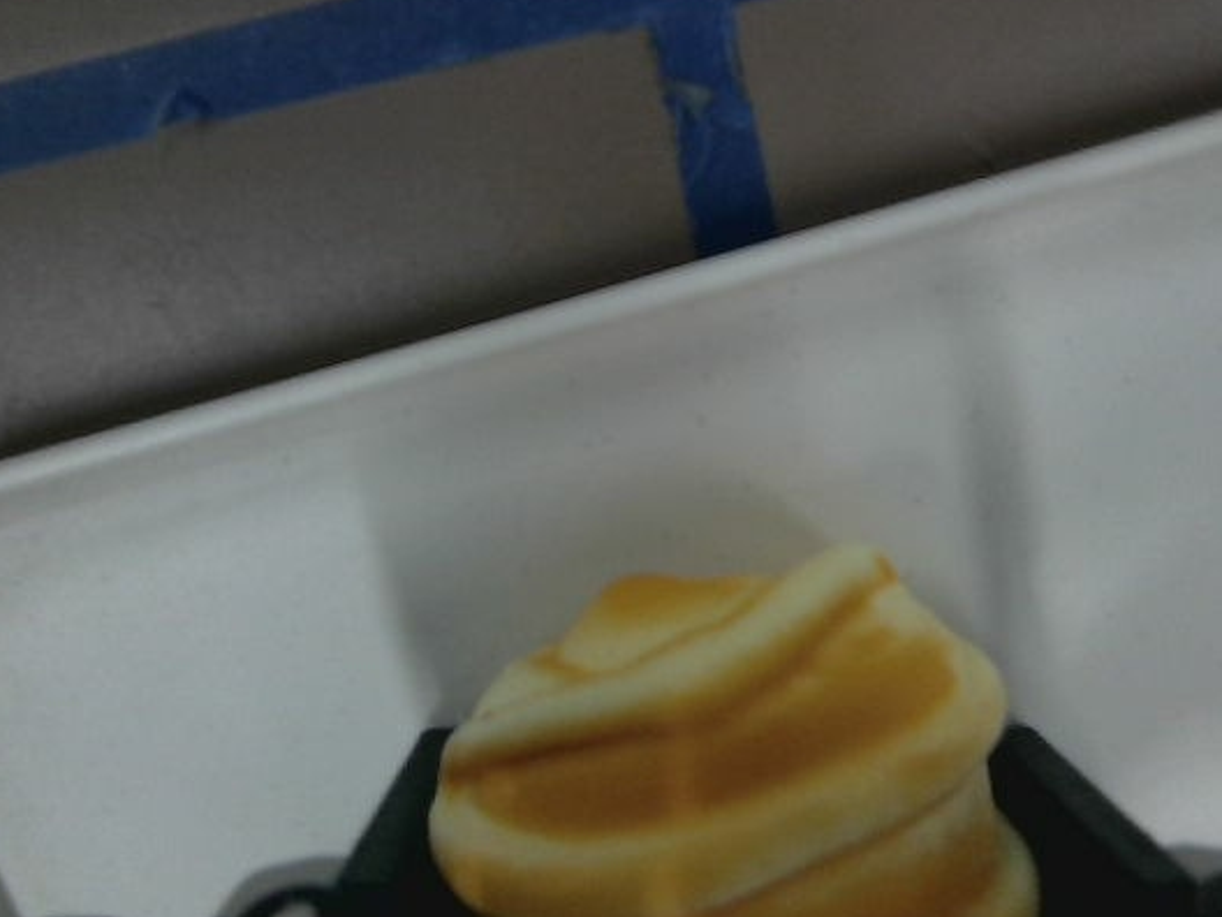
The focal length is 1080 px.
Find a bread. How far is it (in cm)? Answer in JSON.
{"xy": [739, 753], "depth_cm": 11.1}
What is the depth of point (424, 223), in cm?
12.8
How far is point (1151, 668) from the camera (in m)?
0.137
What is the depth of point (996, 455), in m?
0.131
